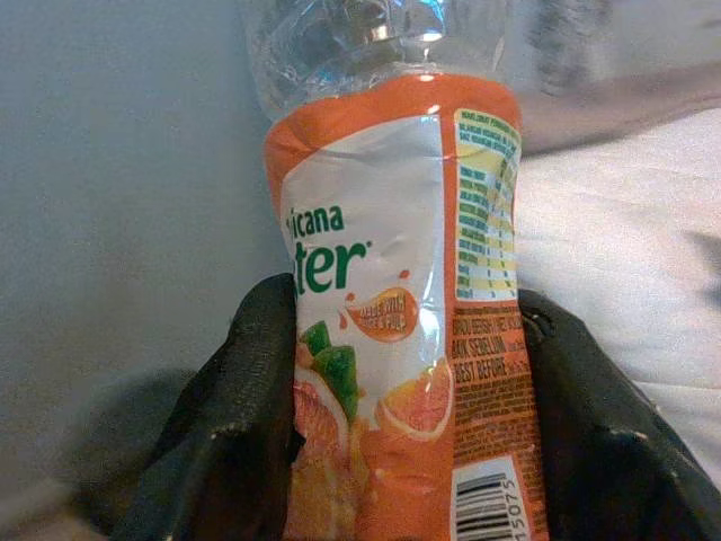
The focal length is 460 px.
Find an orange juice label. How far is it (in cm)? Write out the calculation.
Pixel: (391, 175)
Endpoints: (298, 317), (517, 305)
Size in pixels = √((517 - 298)² + (317 - 305)²) = 219 px
Real size ≈ 3.6 cm
Depth = focal length × real size / size in pixels = 460 × 3.6 / 219 = 7.6 cm
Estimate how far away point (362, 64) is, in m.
0.079
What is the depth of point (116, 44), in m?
0.476
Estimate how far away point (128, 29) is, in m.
0.475
